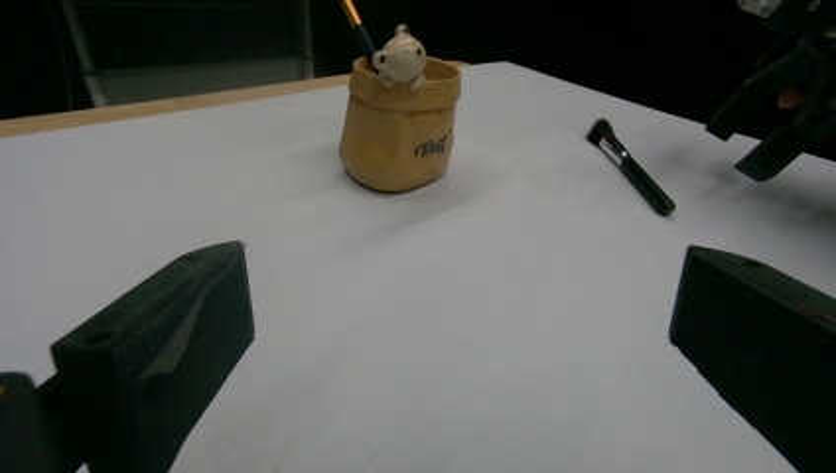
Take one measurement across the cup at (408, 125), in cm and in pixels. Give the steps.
Actual size ≈ 7.5 cm
Edges: (346, 116), (453, 132)
Apparent size = sqrt((453 - 346)^2 + (132 - 116)^2) = 108 px
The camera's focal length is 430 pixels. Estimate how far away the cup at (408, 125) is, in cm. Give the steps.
Depth = focal length * actual size / apparent size = 430 * 7.5 / 108 = 29.9 cm
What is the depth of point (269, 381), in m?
0.173
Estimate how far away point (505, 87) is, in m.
0.562
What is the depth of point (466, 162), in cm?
36.0
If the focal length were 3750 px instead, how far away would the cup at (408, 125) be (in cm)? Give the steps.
Depth = focal length * actual size / apparent size = 3750 * 7.5 / 108 = 260.4 cm
